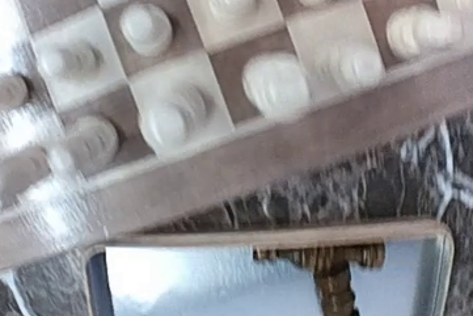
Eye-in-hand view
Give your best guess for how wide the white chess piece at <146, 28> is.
18 millimetres
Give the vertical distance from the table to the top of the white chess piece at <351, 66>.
66 millimetres
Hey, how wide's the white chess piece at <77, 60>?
12 millimetres
